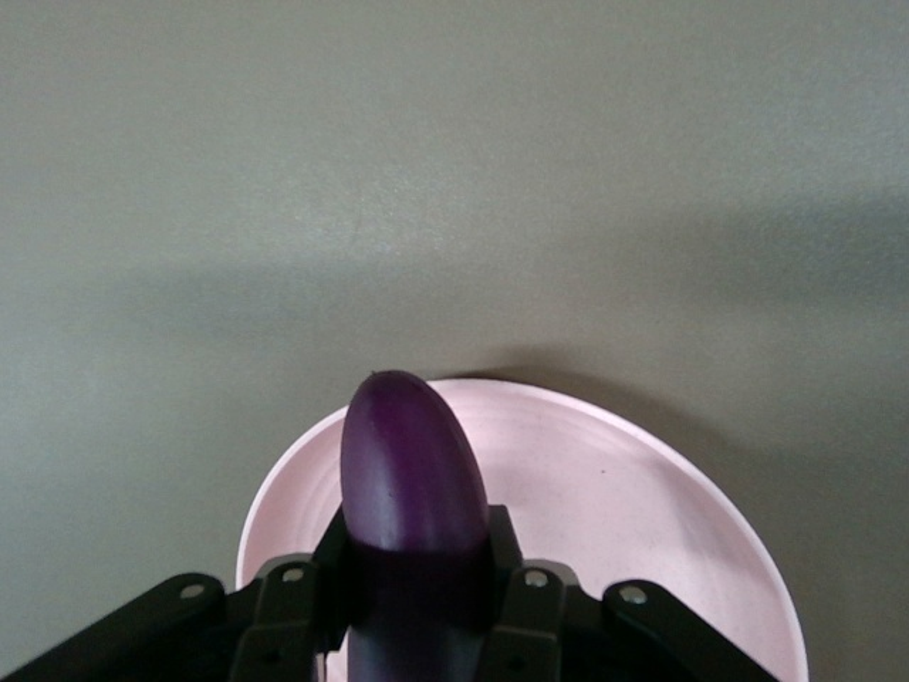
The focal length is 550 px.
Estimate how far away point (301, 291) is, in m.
0.210
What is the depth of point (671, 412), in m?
0.179
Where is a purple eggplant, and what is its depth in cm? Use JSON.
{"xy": [412, 483], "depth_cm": 12.7}
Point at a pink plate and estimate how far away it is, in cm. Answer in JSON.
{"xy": [604, 500], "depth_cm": 18.3}
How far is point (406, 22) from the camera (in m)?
0.179
